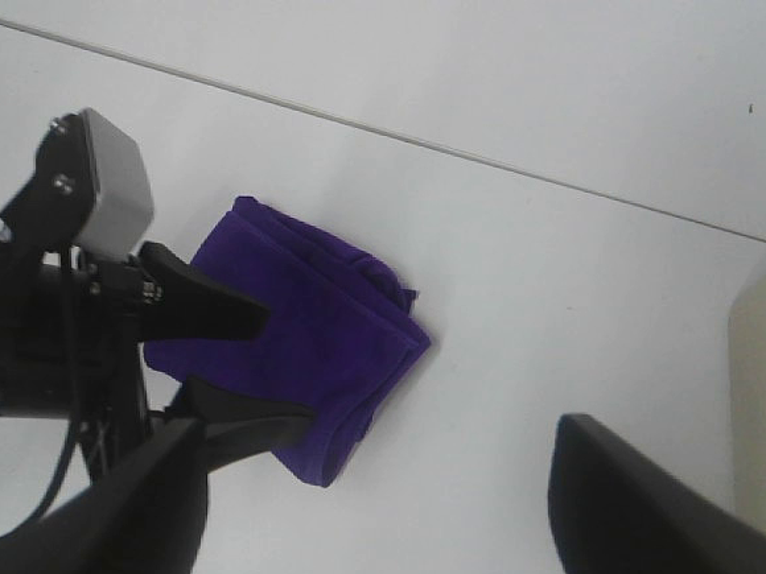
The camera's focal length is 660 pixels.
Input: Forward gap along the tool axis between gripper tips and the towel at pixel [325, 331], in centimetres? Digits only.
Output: 28.6
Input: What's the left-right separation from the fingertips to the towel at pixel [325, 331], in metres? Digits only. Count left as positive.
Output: 0.027
